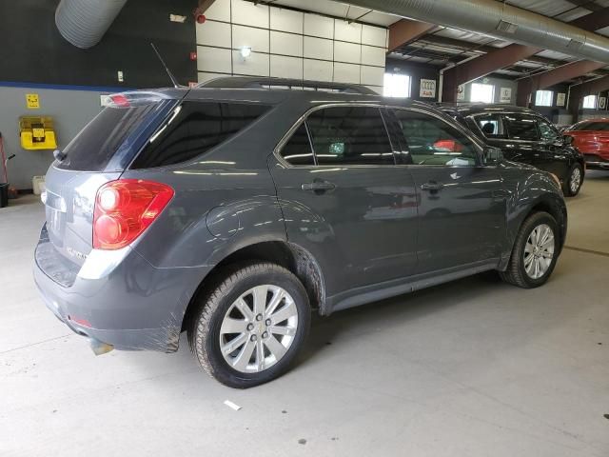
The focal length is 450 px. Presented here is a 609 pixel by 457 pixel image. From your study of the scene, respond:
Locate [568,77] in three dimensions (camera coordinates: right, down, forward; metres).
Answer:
(12.72, -7.27, 21.81)

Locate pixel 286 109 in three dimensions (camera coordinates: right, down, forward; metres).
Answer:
(-0.09, -0.63, 2.41)

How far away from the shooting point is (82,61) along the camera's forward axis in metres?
9.41

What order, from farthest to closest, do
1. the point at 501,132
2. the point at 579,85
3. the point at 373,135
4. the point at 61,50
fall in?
the point at 579,85 > the point at 61,50 > the point at 501,132 > the point at 373,135

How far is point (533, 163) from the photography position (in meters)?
7.50

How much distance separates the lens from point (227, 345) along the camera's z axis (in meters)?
2.24

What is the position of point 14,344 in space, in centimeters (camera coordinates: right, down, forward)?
(-179, 72, 280)

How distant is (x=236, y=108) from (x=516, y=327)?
2.34 metres

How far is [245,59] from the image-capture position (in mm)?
12398

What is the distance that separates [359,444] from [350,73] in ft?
45.3

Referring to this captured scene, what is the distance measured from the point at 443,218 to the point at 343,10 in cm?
1202

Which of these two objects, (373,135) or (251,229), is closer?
(251,229)

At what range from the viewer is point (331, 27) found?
1370 cm

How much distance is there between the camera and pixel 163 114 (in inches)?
81.9

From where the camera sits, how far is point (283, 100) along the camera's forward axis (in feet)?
7.97

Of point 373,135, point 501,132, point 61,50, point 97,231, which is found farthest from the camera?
point 61,50

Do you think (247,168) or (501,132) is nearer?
(247,168)

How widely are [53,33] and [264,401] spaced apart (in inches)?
375

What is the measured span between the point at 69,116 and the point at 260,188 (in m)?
8.92

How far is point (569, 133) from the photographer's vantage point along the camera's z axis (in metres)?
11.4

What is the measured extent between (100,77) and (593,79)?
27758mm

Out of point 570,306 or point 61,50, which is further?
point 61,50

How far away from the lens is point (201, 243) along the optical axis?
2.04m
